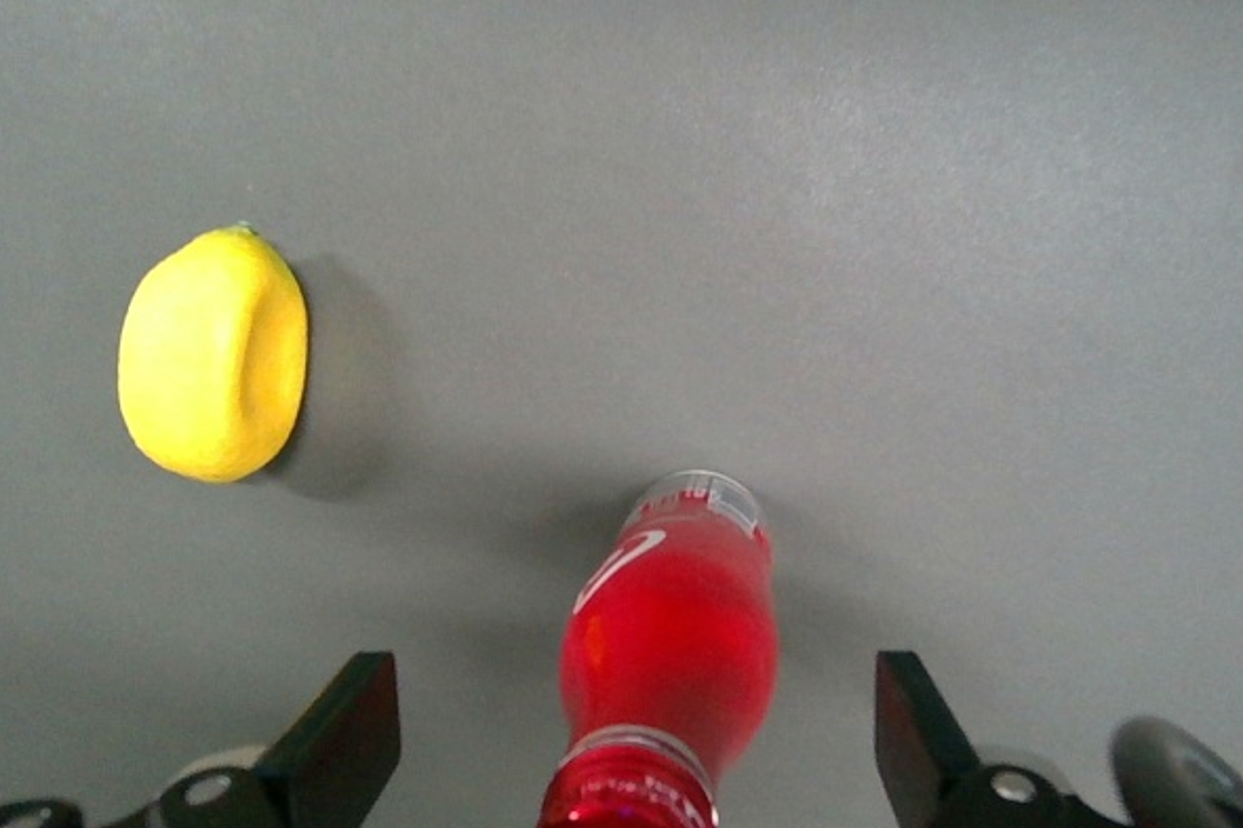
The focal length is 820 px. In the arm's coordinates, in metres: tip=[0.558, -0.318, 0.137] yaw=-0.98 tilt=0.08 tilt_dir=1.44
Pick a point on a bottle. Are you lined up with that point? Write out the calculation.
Bottle: at (671, 649)
Spot straight below the gripper: (626, 667)
Gap right in the picture ≈ 0.008 m
Gap up in the picture ≈ 0.002 m
Picture right, in the arm's axes = (cos(yaw), sin(yaw)) = (cos(-0.98), sin(-0.98)) = (0.557, -0.830)
Picture up, in the arm's axes = (-sin(yaw), cos(yaw)) = (0.830, 0.557)
Move = gap right * picture right + gap up * picture up = 0.008 * (0.557, -0.830) + 0.002 * (0.830, 0.557) = (0.006, -0.006) m
Goal = tip + move = (0.558, -0.318) + (0.006, -0.006) = (0.564, -0.324) m
Distance to move = sqrt(0.006^2 + (-0.006)^2) = 0.008 m
Lined up (within 0.02 m)? 0.008 < 0.02, so yes
